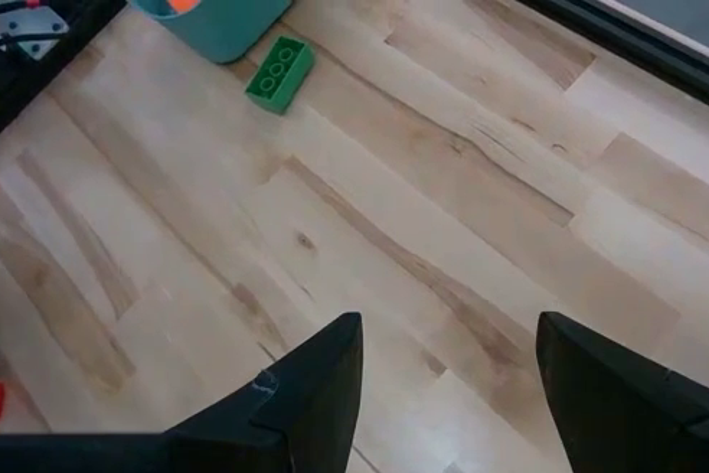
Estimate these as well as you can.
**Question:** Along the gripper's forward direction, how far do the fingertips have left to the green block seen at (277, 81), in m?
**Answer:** I'd say 0.347 m.

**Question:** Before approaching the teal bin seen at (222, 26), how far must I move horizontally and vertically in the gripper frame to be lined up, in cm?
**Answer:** Move 18.2 cm left and 10.1 cm up.

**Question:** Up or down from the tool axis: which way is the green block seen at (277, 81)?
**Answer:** Shift up.

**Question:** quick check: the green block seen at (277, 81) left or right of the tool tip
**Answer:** Left!

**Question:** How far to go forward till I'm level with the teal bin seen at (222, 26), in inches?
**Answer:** About 14.0 in.

